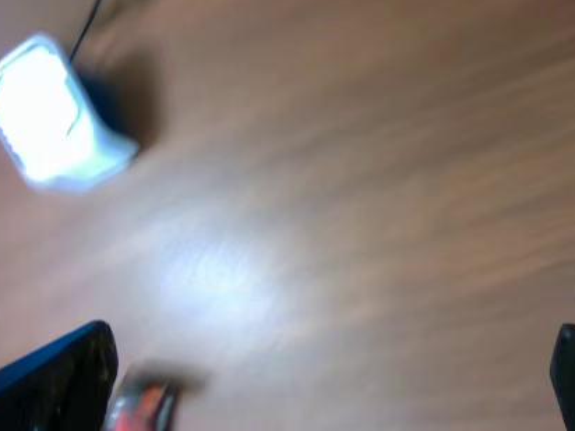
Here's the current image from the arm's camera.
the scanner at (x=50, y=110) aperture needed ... 11.2 cm
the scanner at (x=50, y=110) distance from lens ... 42.7 cm
